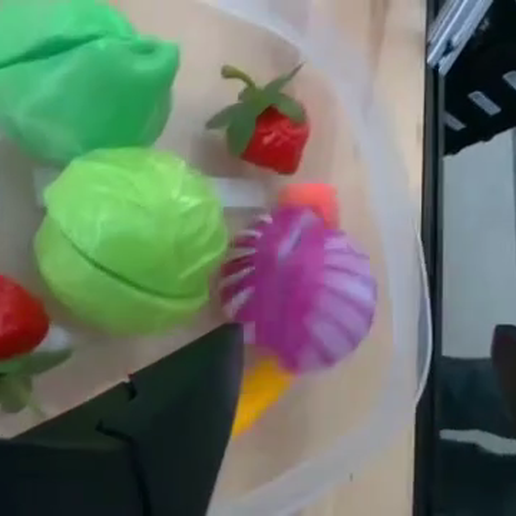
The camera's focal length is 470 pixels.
If a reach ended at the green cabbage-like ball at (68,78) instead of the magenta white-striped ball at (300,293), which way must the arm go to fix it, right or left? Answer: right
If the green cabbage-like ball at (68,78) swapped spots with whatever lies at the centre of the frame, would the centre item head left or right? Answer: left
